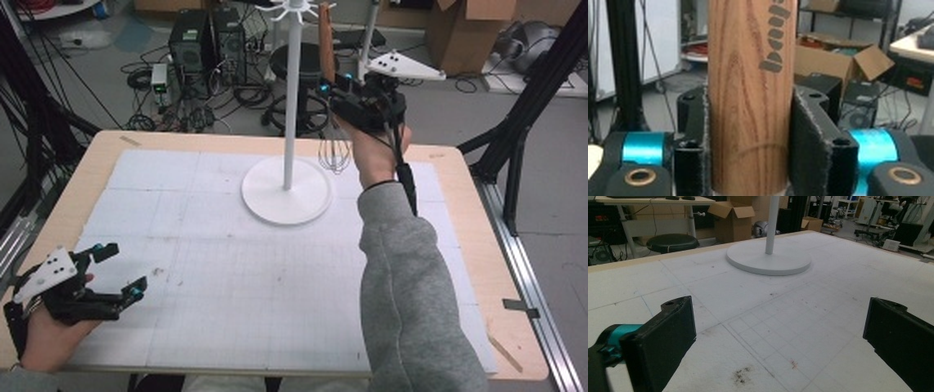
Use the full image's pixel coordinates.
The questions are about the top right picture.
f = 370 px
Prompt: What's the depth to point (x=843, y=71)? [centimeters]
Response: 239.6 centimeters

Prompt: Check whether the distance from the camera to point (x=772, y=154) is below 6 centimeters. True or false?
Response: false

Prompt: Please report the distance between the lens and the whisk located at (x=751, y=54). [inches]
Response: 3.6 inches

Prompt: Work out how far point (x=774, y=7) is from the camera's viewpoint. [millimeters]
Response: 91 millimeters

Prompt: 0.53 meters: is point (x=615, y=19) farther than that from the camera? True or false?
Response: true

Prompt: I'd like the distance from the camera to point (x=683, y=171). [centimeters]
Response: 7.4 centimeters

